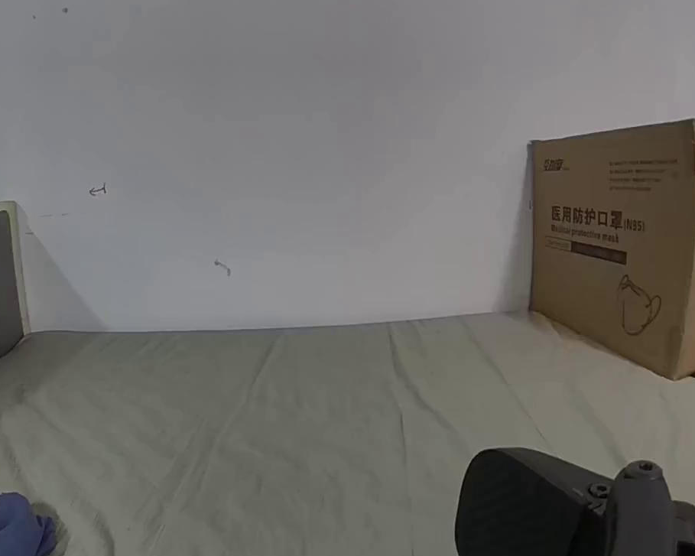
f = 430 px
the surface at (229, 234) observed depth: 109.8 cm
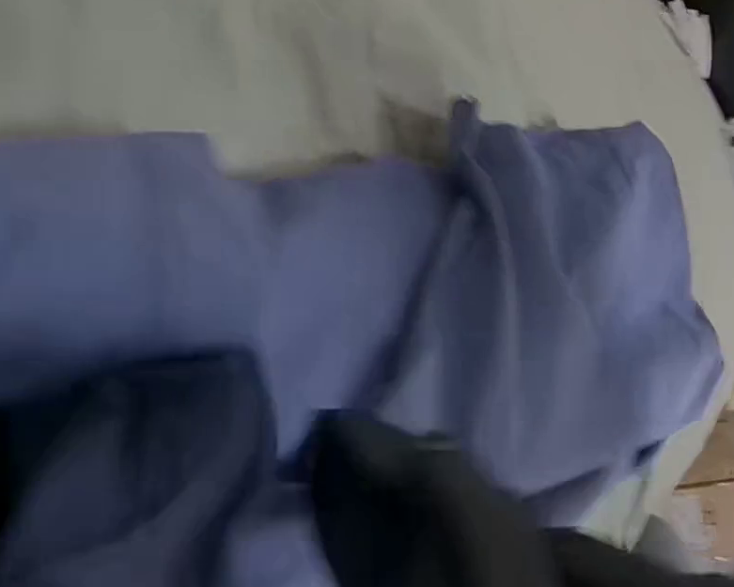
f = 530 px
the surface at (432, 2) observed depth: 23.9 cm
